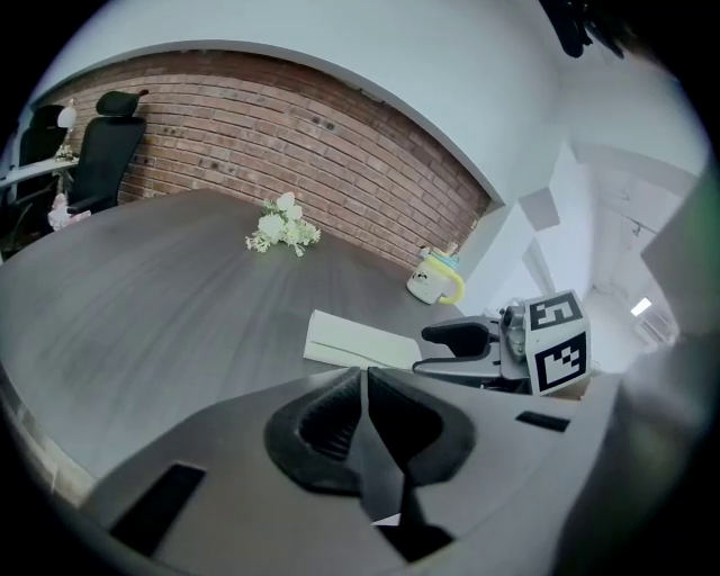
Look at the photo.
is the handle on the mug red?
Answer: no, it's yellow
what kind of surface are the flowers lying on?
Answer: they're on a dark grey-brown table.
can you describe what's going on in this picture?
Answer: a gripper is held over a dark table, with a second gripper carrying black and white markers off to the right. on the table there's a bunch of pale flowers, a mug and a flat, pale green item. behind it are a brick wall and some black office chairs.
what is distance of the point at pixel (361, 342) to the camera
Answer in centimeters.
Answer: 20.1 cm.
